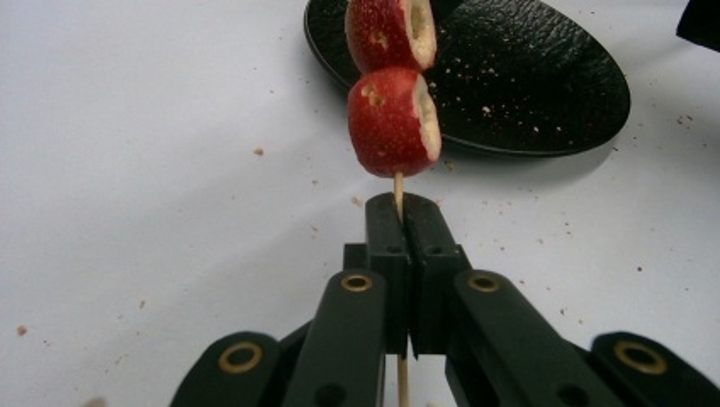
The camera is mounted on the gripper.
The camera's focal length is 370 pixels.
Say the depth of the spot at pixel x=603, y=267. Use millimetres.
170

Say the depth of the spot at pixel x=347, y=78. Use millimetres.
190

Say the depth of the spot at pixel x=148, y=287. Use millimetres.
133

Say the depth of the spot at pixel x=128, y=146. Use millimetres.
170

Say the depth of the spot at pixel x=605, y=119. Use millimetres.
208

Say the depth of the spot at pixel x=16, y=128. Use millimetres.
167

